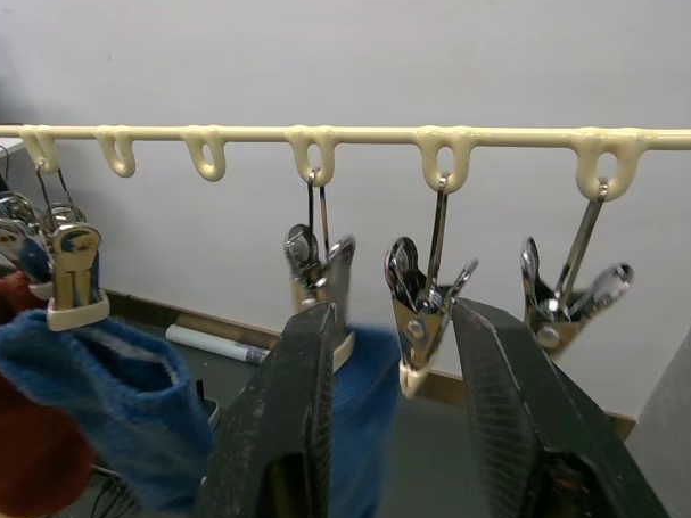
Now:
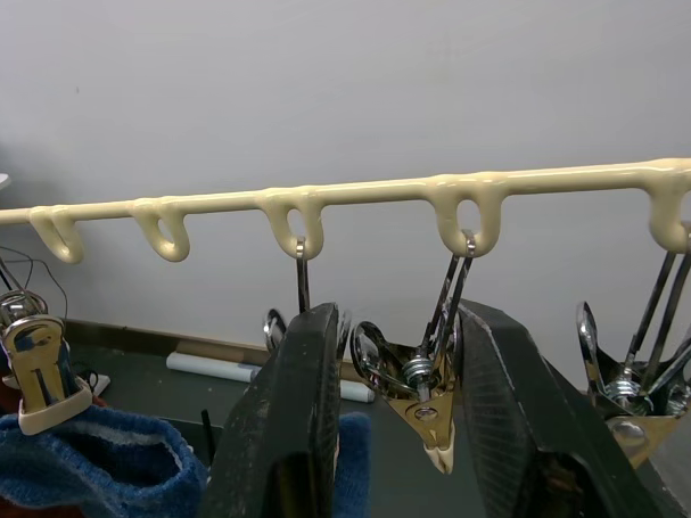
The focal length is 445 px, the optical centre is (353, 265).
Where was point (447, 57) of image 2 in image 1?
[469, 60]
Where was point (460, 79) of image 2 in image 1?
[479, 82]
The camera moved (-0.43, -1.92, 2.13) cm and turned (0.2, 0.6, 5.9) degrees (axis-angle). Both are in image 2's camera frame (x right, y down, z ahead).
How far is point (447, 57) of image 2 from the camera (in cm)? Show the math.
In image 1: (469, 60)
Lens distortion: small
Corrected for the turn = (469, 60) rotated by (-0.2, -0.6, -5.9) degrees = (442, 52)
Disparity in x = 442 − 447 = -5 px, too small to triangulate
Estimated depth ≈ 68.3 cm
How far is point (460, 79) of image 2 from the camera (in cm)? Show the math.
In image 1: (479, 82)
Lens distortion: small
Corrected for the turn = (479, 82) rotated by (-0.2, -0.6, -5.9) degrees = (455, 73)
Disparity in y = 73 − 79 = -6 px, too small to triangulate
Estimated depth ≈ 69.6 cm
